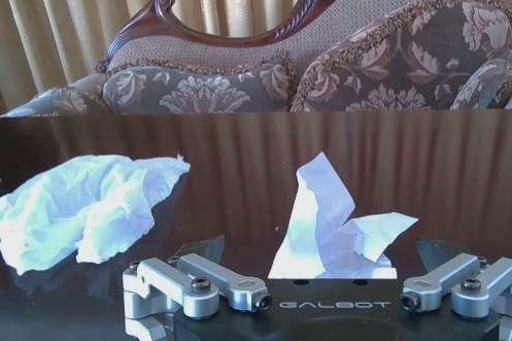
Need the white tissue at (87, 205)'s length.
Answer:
145 mm
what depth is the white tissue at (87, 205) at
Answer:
268 mm
